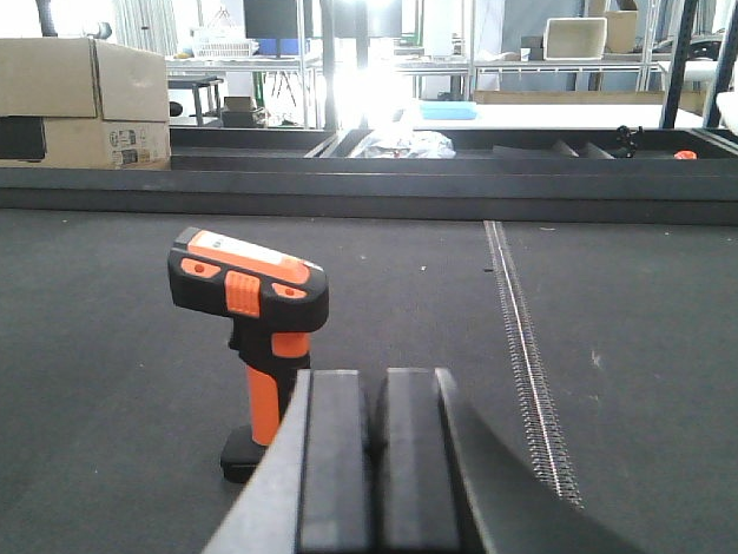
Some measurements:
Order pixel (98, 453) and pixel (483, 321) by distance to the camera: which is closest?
pixel (98, 453)
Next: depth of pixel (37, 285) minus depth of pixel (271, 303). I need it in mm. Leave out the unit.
403
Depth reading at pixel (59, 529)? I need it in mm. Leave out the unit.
408
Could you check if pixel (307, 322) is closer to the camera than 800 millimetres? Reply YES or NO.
YES
